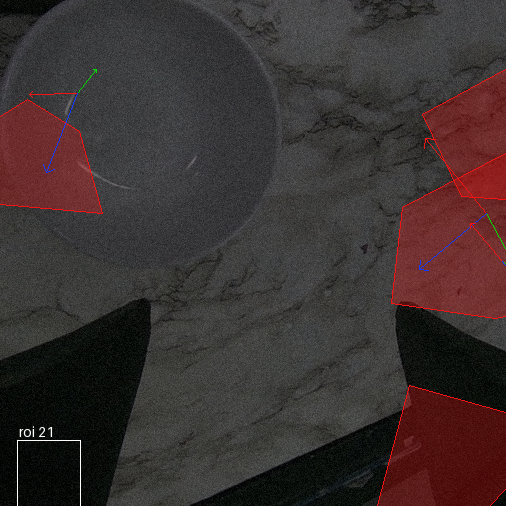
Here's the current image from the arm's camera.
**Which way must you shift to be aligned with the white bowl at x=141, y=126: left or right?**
Left

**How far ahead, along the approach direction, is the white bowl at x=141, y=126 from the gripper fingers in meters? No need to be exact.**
0.10 m

